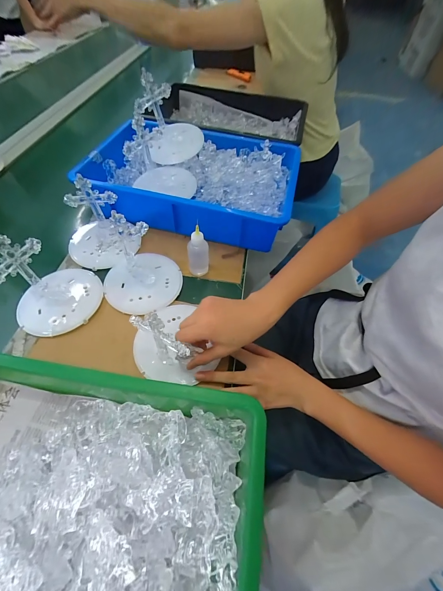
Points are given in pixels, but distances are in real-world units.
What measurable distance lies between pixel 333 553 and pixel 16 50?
7.255ft

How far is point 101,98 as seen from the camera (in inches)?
39.55

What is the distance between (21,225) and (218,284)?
681 mm

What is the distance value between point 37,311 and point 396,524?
2.386 ft

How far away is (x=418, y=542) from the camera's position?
47.4 cm

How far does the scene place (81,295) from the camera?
422 millimetres

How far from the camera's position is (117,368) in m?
0.38

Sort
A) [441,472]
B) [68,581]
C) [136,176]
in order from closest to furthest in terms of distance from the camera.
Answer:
[68,581] < [441,472] < [136,176]

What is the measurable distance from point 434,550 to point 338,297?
19.95 inches

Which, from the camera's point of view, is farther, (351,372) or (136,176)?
(136,176)

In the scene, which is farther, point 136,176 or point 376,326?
point 136,176

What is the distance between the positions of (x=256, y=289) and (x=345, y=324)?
414mm

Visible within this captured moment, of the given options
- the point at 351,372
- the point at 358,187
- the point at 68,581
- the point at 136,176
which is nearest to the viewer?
the point at 68,581

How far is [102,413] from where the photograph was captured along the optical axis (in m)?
0.30

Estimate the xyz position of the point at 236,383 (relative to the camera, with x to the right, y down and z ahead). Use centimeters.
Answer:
(2.0, 11.8, 34.6)

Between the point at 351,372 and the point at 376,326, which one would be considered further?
the point at 351,372

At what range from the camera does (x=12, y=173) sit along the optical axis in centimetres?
70.3

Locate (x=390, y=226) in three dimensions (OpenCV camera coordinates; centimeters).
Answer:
(22.7, -9.3, 34.5)

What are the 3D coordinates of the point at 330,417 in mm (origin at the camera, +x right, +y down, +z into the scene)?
(144, 160, 338)

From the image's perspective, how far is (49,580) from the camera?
21.5 cm

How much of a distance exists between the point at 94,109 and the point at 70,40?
0.92 m

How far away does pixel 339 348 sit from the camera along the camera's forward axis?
407mm

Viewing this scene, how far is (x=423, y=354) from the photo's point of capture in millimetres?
259
